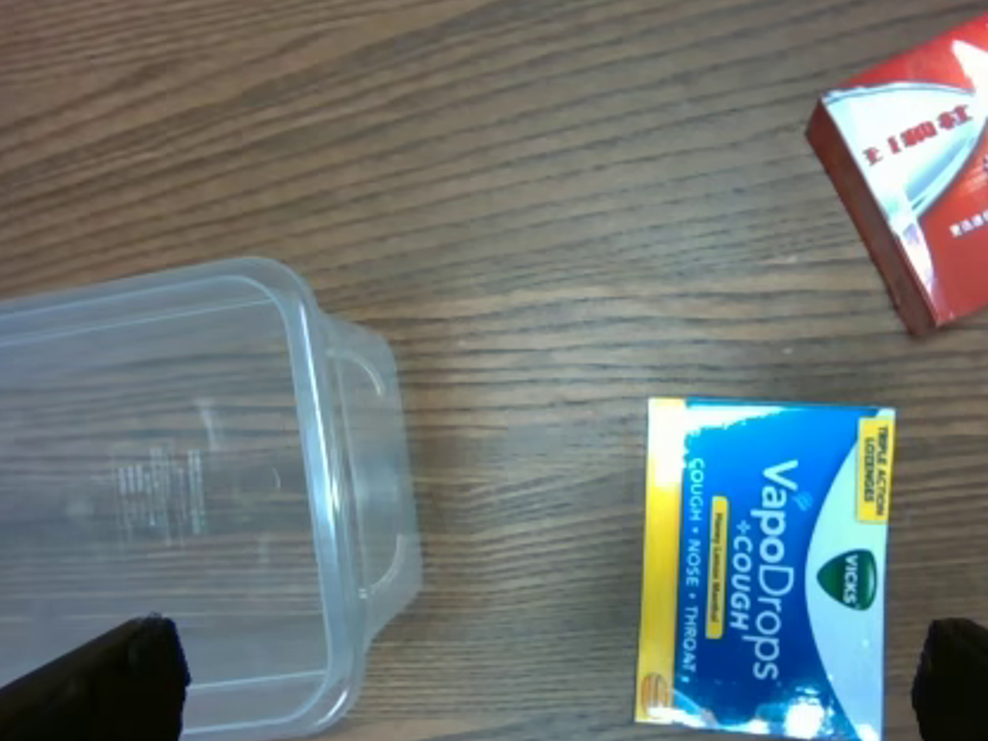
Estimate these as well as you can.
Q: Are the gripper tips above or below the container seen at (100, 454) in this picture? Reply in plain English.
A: In the picture, the gripper tips are below the container seen at (100, 454).
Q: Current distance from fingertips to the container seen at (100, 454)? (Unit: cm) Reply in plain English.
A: Right now, the container seen at (100, 454) is 30.3cm from the gripper tips.
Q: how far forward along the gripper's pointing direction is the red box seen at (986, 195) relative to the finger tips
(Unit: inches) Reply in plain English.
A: The forward distance from the fingertips along the approach axis to the red box seen at (986, 195) is 7.2in.
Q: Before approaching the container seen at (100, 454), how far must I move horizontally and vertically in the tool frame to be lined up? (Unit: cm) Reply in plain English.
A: Aligning the claw with the container seen at (100, 454) in the gripper's frame takes 19.1cm to the left and 9.6cm down.
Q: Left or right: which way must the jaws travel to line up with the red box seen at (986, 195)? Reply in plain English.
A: To grasp the red box seen at (986, 195), the jaws have to slide right.
